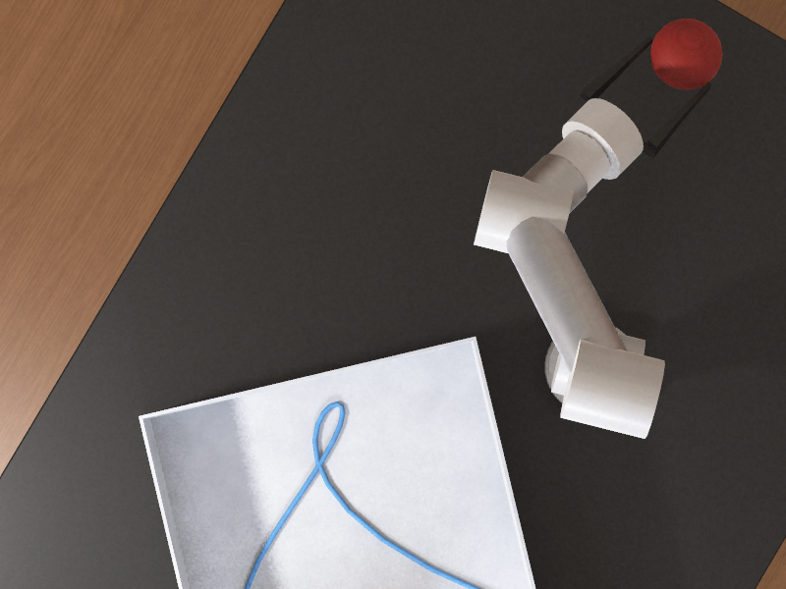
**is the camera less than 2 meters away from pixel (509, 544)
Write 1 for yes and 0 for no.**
0

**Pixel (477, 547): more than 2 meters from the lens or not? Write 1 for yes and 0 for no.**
1

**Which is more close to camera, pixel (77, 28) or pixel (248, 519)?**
pixel (248, 519)

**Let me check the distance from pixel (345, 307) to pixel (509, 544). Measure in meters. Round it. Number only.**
0.3

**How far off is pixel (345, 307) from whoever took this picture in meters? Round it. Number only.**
3.9

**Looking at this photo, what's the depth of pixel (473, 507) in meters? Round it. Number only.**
3.9

